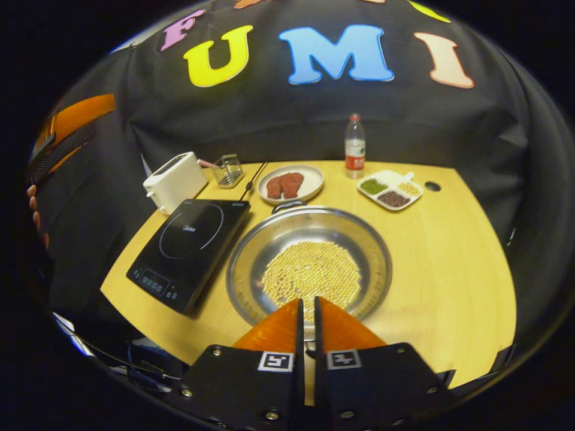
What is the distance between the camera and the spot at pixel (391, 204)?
433 mm
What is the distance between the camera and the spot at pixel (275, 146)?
705 mm
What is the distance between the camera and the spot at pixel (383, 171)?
547 mm
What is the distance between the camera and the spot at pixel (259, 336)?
85 mm
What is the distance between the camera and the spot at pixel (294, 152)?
702 mm
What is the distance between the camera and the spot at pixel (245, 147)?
731 mm
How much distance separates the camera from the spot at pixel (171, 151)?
705 mm
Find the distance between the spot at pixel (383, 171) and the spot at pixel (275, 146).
410 mm
